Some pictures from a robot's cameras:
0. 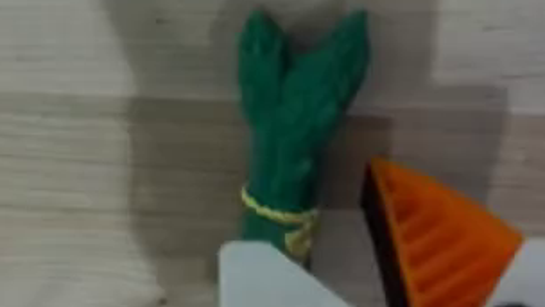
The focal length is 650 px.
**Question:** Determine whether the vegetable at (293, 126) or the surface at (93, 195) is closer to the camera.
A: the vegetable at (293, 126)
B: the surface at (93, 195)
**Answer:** A

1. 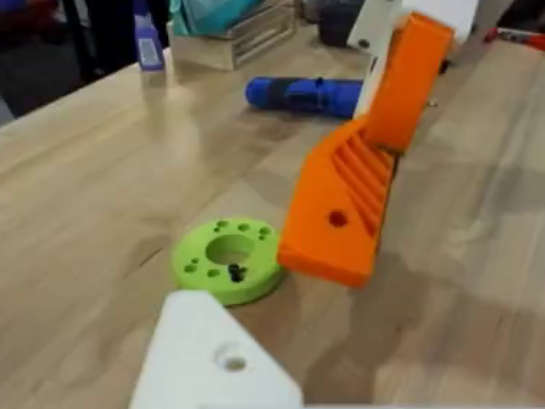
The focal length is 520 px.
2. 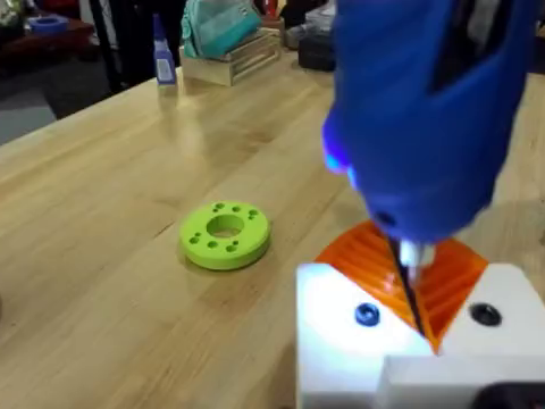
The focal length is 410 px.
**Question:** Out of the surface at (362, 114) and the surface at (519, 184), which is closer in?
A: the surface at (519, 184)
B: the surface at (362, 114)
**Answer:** B

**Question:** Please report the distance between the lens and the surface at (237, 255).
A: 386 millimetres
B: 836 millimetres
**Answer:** A

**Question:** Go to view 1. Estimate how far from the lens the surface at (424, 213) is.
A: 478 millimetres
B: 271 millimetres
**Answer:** A

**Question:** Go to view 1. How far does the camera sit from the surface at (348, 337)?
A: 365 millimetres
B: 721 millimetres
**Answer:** A

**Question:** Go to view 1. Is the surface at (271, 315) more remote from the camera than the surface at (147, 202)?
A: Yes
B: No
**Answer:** B

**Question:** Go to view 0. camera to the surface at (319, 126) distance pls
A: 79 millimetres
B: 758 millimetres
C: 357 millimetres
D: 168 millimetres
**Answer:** D

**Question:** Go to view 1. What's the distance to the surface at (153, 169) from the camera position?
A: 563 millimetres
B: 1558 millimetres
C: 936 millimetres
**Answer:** A

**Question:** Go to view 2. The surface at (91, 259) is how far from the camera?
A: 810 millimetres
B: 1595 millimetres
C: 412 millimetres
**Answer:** C

